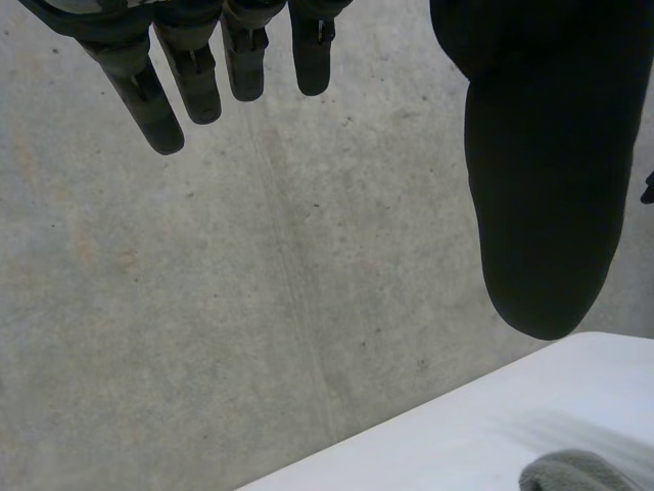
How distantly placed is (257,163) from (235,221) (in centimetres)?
11.0

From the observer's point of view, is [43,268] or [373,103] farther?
[373,103]

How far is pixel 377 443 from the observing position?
683 millimetres

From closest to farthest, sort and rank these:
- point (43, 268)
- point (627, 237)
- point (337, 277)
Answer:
point (43, 268) → point (337, 277) → point (627, 237)

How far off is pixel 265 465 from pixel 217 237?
39.4 centimetres

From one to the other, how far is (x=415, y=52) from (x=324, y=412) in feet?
2.403

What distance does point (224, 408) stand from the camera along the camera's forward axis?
659 millimetres

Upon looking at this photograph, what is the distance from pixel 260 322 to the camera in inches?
27.07

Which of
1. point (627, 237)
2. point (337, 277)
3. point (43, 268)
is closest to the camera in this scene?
point (43, 268)

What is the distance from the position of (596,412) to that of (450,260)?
13.95 inches

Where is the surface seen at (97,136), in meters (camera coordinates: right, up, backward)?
(-0.357, 0.174, -0.618)

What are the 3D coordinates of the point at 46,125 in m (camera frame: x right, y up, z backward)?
(-0.422, 0.185, -0.595)

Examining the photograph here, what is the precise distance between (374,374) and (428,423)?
0.126 m

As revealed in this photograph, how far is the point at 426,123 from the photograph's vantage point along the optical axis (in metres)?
0.826

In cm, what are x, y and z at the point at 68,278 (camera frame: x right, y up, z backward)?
(-38.7, -4.5, -59.4)

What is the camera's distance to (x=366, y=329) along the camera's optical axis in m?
0.755

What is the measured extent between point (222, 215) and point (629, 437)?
672 mm

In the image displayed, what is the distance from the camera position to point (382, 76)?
79.6 centimetres

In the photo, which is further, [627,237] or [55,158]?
[627,237]

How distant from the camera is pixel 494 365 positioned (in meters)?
0.852

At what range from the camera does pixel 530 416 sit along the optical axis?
0.636 m

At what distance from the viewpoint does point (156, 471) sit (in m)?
0.618

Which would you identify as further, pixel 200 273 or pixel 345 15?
pixel 345 15
